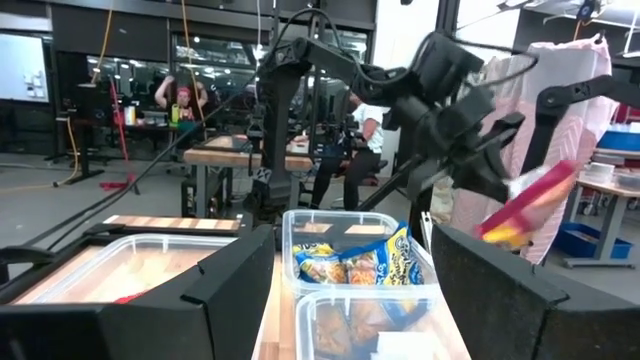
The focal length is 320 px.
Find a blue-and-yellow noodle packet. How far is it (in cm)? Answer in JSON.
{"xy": [381, 264], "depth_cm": 43.1}
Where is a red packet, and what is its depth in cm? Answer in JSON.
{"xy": [510, 226], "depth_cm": 39.9}
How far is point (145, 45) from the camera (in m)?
3.965
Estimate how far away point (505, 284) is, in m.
0.069
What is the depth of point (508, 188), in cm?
41.2
